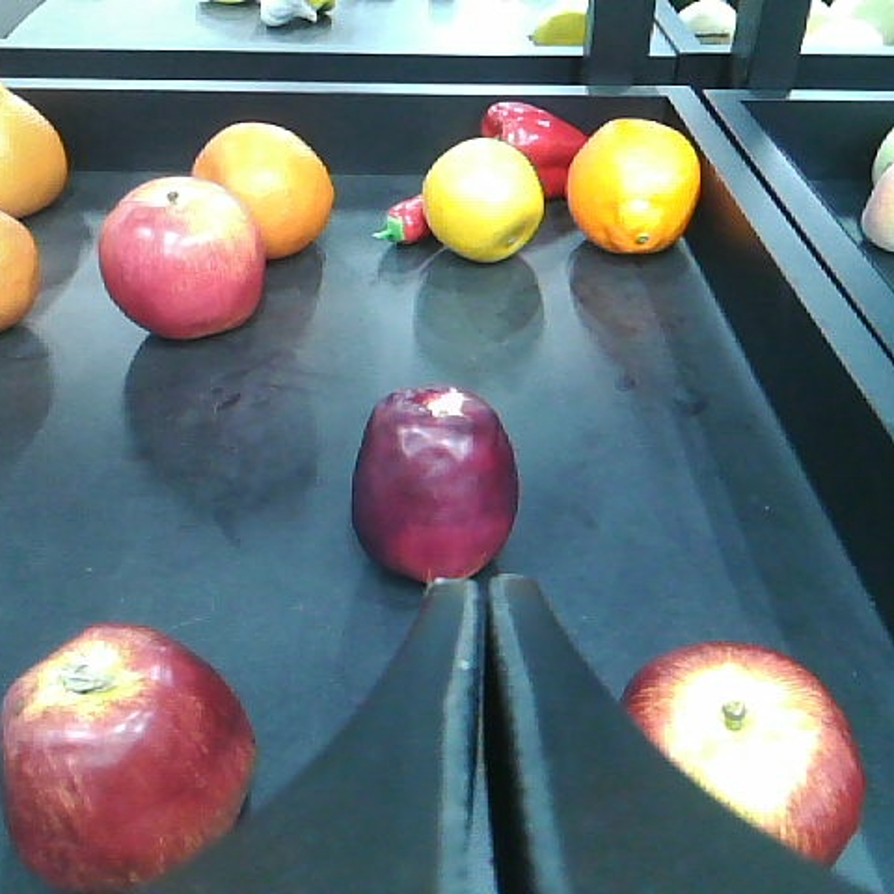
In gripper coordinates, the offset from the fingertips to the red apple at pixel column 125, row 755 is 0.100 m left, 0.117 m down and 0.115 m forward.
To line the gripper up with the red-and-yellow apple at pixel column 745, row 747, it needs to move 0.081 m right.
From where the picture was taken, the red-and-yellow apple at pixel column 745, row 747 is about 0.275 m away.
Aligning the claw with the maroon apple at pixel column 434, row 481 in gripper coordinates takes 0.015 m left and 0.089 m down.
